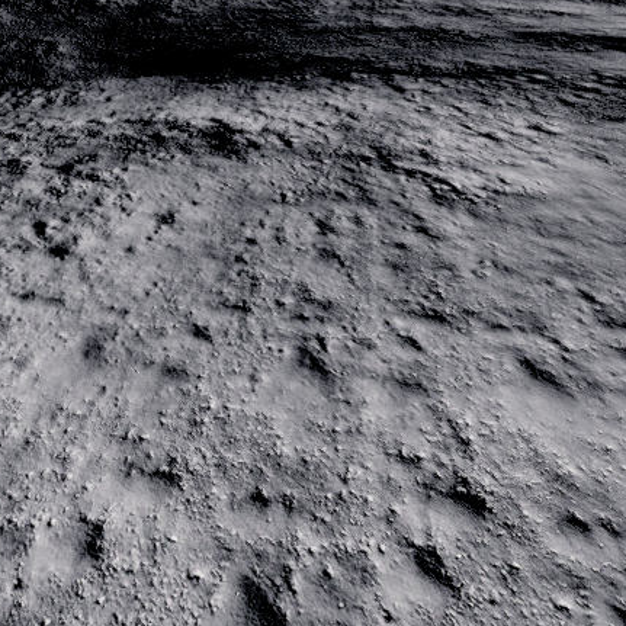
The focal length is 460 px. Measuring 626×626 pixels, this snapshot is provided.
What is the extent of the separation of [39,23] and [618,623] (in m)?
72.6

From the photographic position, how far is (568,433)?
7149 millimetres

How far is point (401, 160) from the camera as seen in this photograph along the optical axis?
1824 centimetres

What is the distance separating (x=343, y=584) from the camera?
18.4 ft

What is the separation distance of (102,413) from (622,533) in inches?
301

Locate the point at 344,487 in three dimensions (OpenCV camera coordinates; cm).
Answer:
(47, 234, 660)

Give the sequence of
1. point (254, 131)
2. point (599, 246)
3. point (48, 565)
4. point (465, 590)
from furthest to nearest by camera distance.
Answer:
1. point (254, 131)
2. point (599, 246)
3. point (48, 565)
4. point (465, 590)

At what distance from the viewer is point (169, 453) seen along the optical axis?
719 centimetres

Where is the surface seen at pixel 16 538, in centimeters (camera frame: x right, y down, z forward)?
(-357, 269, 626)

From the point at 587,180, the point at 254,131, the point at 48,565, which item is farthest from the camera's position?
the point at 254,131

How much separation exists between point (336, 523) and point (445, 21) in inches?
2288

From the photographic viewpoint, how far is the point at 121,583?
5766 millimetres

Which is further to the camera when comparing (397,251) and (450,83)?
(450,83)

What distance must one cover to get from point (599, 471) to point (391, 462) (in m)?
2.98

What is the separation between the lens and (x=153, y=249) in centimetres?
1276

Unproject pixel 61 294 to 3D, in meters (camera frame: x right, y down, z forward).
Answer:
(-5.62, -0.50, 10.99)

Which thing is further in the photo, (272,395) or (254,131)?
(254,131)

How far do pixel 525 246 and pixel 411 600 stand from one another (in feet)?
31.5

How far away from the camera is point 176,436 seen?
7442 mm

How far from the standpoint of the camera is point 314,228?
13453mm

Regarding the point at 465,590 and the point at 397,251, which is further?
the point at 397,251

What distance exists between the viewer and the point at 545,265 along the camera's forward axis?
1130cm

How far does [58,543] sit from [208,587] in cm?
197
